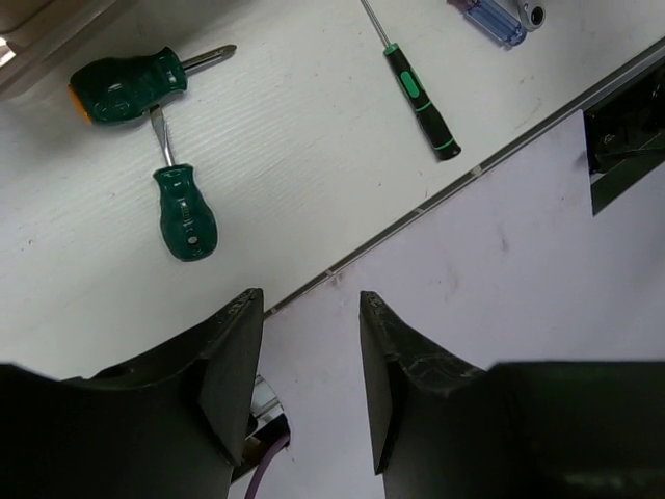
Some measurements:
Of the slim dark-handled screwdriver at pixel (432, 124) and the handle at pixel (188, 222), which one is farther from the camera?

slim dark-handled screwdriver

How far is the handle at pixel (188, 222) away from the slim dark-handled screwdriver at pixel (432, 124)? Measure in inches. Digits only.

7.8

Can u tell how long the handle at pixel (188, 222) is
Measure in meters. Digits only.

0.059

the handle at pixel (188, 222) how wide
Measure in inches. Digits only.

1.1

